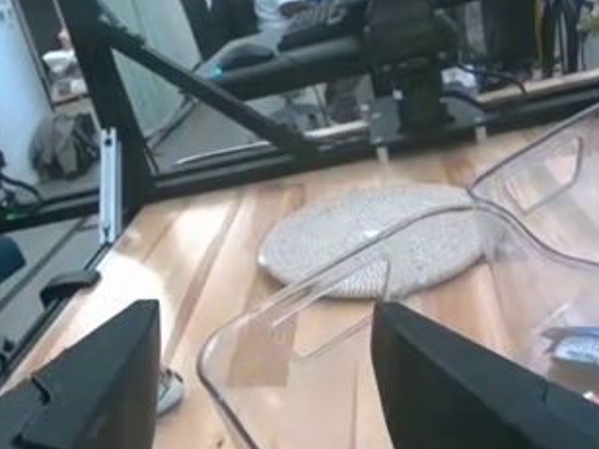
What's the z-distance of the spot at (74, 129) from the camera? Round it. Answer: 436 cm
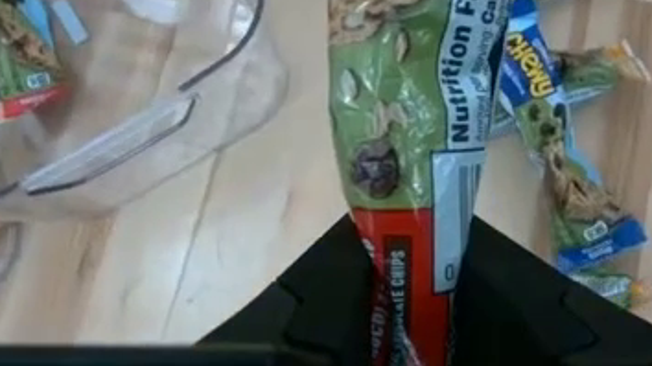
What's the z-distance of the spot at (264, 116) from the camera? Round it. Answer: 32 cm
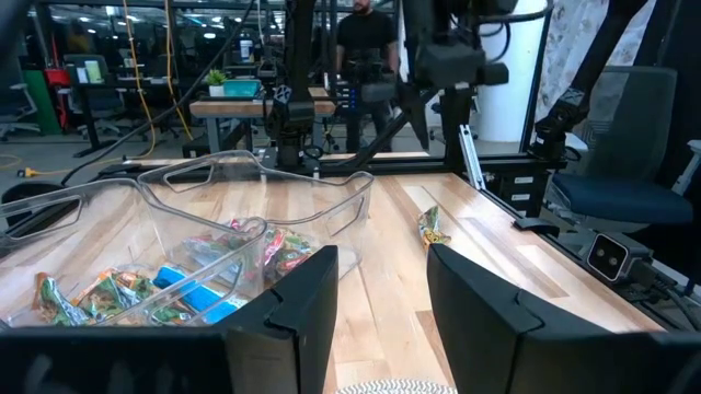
What's the z-distance of the spot at (113, 204) from the camera? Round it. Answer: 62 cm
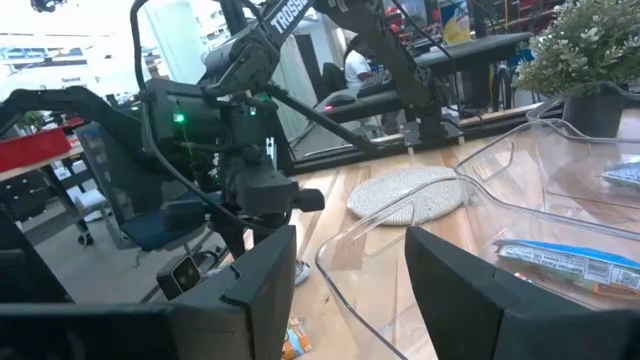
What's the z-distance of the spot at (69, 186) from the camera? Round it. Answer: 341 cm
